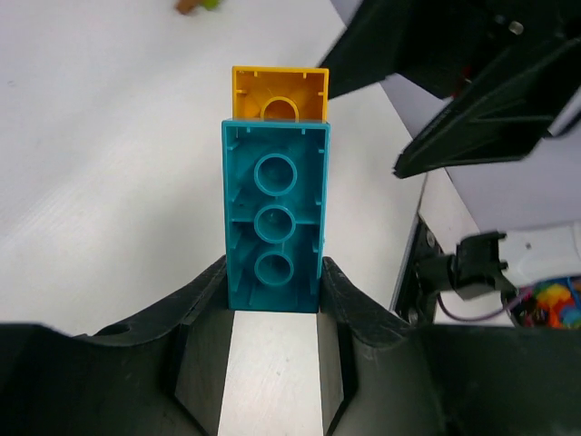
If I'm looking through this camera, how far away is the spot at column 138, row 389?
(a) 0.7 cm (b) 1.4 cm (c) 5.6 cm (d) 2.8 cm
(c) 5.6 cm
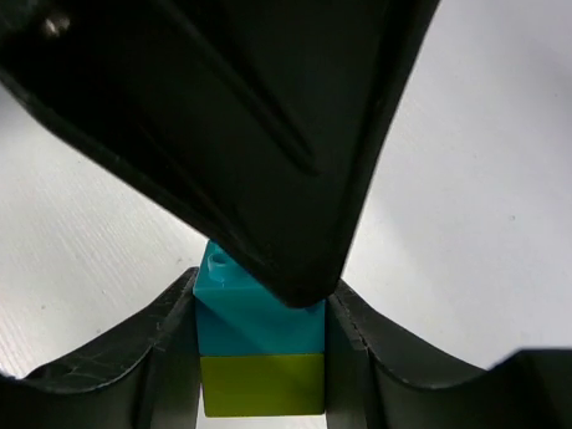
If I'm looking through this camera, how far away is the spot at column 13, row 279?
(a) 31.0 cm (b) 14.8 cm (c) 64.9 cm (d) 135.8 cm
(a) 31.0 cm
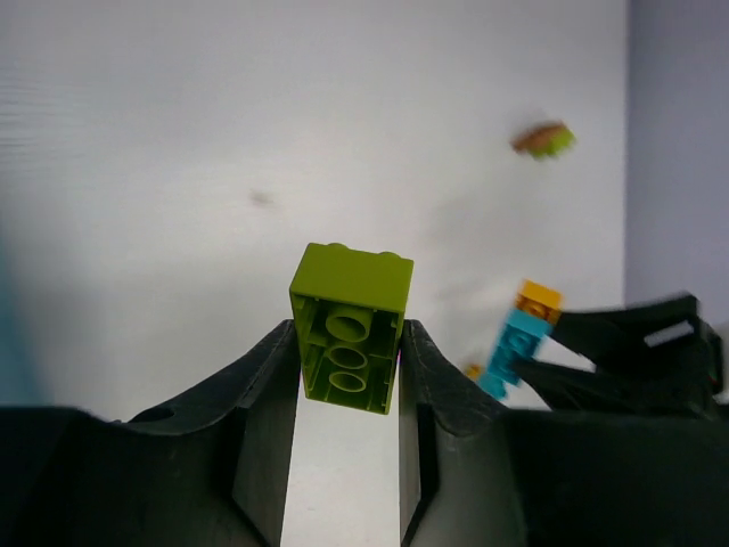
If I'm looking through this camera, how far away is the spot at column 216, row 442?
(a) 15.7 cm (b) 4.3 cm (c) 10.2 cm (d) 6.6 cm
(d) 6.6 cm
